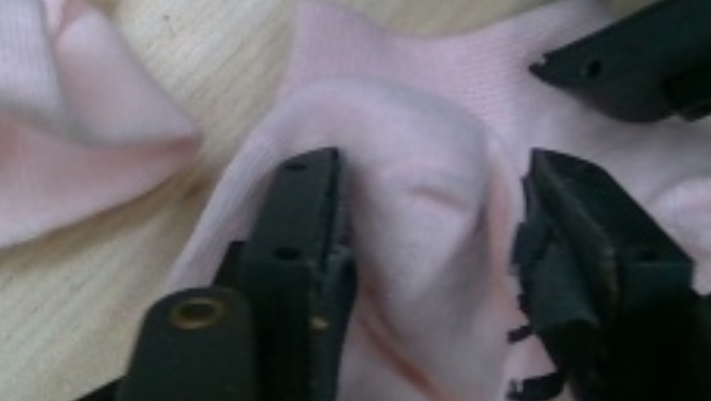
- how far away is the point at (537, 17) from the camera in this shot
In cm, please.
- 12.3 cm
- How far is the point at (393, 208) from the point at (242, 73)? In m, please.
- 0.049 m
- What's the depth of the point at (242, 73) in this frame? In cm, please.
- 12.4 cm
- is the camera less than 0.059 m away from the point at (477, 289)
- no
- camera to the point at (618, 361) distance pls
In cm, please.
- 6.9 cm
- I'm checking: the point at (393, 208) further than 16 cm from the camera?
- no
